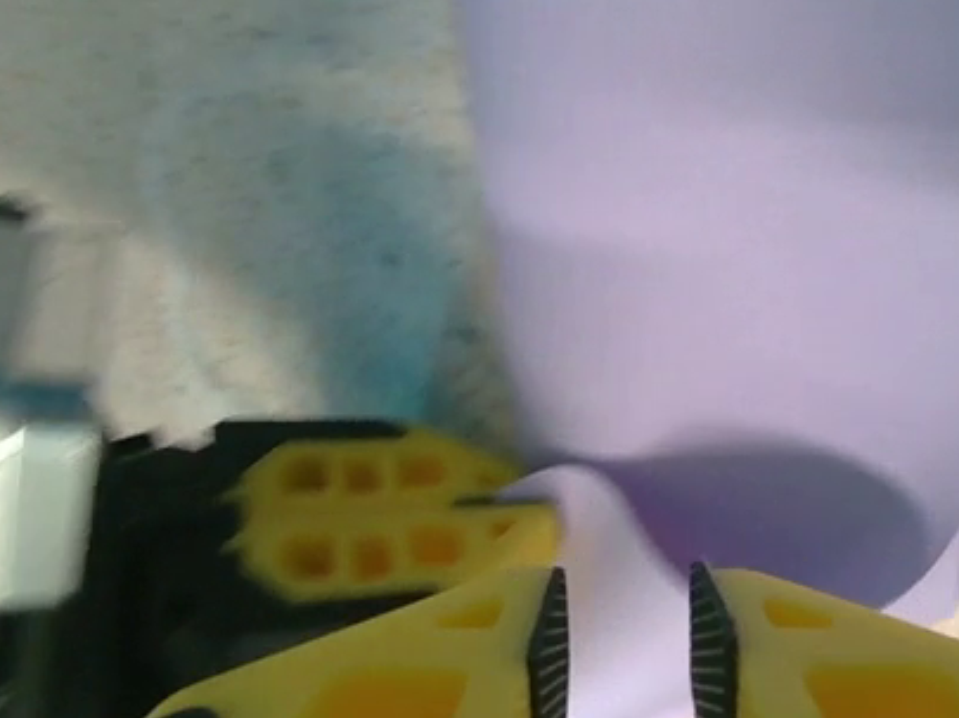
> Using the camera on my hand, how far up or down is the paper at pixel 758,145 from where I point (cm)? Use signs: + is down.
-2.5
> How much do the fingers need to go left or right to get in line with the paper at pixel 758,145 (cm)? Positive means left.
-2.1
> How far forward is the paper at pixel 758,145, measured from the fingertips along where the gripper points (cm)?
7.2
